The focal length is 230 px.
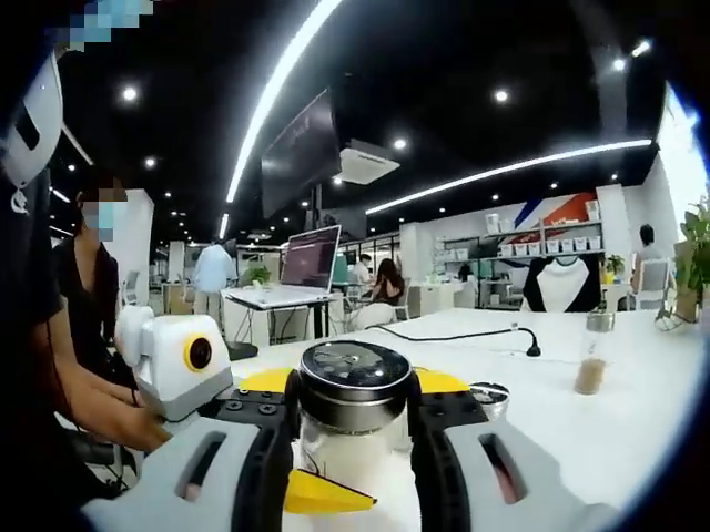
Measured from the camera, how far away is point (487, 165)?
3444mm

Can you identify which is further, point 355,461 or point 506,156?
point 506,156

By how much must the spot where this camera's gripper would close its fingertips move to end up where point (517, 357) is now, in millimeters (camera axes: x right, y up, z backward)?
(344, -143, -258)

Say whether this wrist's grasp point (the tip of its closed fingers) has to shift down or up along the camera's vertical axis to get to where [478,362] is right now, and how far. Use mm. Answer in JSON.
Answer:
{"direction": "down", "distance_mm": 145}

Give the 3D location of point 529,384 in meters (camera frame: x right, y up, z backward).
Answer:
(0.288, -0.194, -0.264)

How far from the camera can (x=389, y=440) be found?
9.0 cm

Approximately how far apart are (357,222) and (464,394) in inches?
84.49

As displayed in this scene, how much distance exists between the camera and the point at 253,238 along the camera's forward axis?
19.010 feet

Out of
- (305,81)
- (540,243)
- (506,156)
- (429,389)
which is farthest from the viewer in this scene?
(540,243)

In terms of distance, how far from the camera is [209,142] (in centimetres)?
260.2

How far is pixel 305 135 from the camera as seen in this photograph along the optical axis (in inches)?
29.43

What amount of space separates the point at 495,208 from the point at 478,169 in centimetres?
173.5

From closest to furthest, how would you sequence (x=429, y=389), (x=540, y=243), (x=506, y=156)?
(x=429, y=389) < (x=506, y=156) < (x=540, y=243)

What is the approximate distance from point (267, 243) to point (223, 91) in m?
4.350

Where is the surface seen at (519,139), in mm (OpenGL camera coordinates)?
(2513, 1910, -2475)

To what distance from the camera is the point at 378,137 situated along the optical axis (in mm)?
3006

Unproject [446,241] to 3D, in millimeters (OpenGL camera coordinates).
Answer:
(2297, 605, -5424)

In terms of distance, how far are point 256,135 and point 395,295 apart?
2444 millimetres

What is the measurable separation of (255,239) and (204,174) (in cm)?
256.6

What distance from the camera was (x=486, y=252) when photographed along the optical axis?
334.6 centimetres

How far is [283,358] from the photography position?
486mm

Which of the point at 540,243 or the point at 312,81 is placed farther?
the point at 540,243

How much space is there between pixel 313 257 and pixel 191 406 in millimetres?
757

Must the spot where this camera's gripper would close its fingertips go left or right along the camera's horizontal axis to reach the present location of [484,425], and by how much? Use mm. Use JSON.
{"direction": "right", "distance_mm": 32}

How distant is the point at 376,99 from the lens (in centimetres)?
219.5

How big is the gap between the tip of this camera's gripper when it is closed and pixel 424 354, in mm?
434
